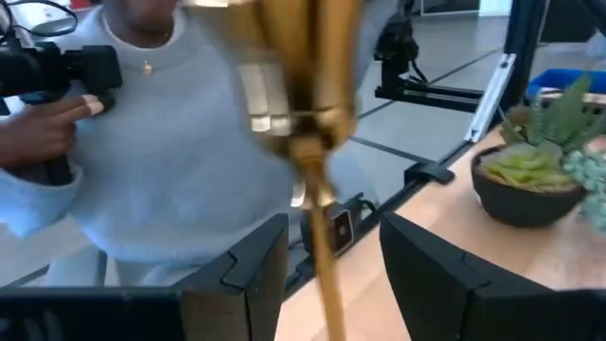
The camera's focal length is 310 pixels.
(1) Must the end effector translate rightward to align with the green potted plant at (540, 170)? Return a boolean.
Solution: True
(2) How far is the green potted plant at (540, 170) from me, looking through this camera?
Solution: Around 282 mm.
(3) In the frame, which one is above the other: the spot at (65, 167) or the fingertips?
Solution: The spot at (65, 167).
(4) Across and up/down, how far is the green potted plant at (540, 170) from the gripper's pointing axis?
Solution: Right by 207 mm; down by 40 mm.
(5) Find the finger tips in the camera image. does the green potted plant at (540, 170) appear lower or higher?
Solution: Higher.
